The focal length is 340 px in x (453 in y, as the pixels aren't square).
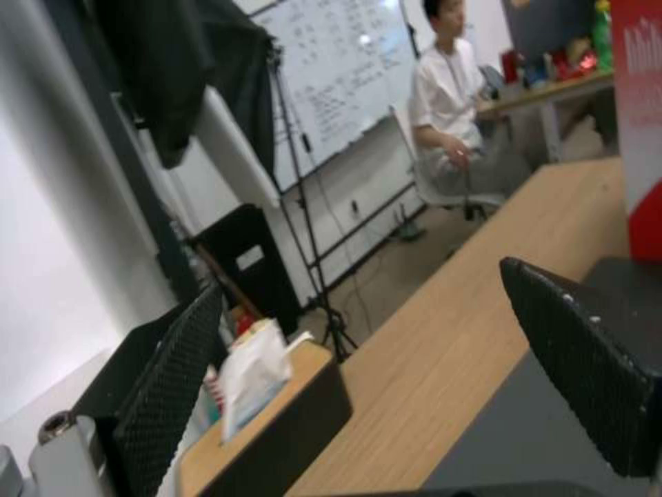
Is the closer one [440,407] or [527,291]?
[527,291]

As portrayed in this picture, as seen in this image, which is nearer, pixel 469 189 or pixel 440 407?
pixel 440 407

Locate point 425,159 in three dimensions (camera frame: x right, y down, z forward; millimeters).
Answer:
(535, -389, 1886)

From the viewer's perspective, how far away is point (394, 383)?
48.9cm

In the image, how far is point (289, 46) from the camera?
2302mm

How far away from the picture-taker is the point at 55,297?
0.38 metres

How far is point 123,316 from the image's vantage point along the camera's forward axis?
1.564 ft

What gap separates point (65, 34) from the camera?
1.404ft

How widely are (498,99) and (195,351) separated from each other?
1790 mm

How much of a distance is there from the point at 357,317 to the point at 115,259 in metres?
1.81

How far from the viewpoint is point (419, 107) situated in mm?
1817

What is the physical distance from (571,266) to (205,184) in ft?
7.53

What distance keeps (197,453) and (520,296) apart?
0.46m

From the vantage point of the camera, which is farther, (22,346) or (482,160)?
(482,160)

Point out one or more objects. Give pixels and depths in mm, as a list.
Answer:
- black tissue box [276,415]: 425 mm

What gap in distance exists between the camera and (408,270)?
2.40m

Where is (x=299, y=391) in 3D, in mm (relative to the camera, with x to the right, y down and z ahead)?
(-40, 136, 439)

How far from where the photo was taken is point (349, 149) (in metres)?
2.73
